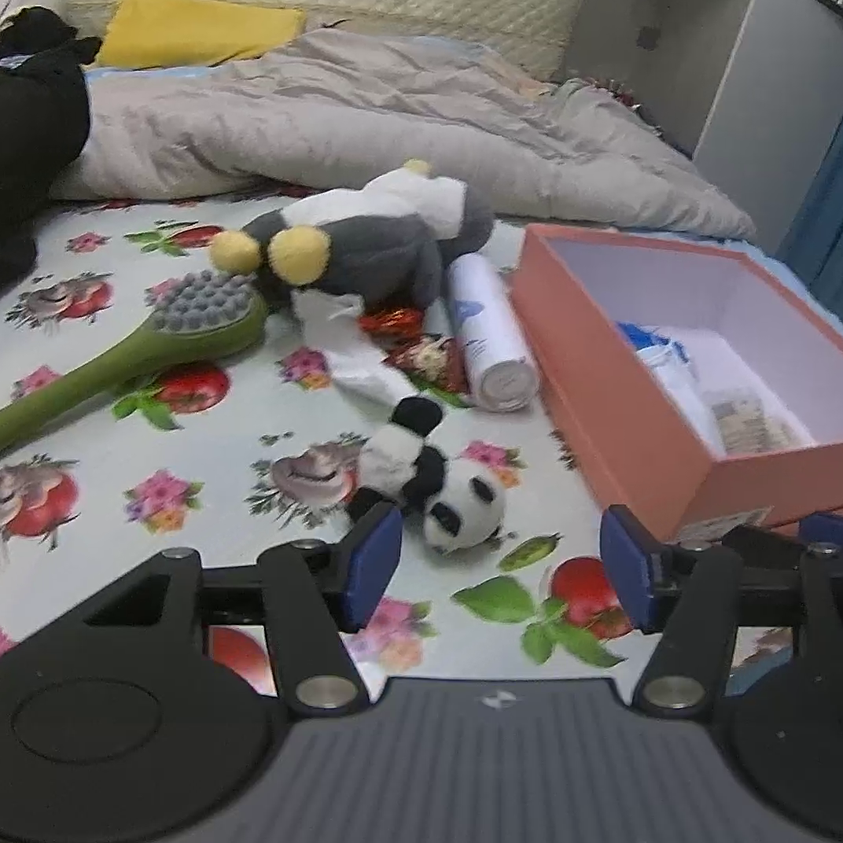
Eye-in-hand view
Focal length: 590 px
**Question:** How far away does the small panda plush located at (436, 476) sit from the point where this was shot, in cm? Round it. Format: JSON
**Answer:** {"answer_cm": 37}

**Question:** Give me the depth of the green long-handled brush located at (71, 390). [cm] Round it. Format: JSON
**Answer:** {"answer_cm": 37}

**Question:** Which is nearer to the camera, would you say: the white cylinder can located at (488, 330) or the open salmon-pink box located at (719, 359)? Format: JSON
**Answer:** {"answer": "white cylinder can"}

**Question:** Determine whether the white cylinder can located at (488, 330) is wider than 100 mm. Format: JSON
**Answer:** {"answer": false}

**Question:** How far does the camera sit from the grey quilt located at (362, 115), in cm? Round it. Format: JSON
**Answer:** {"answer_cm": 78}

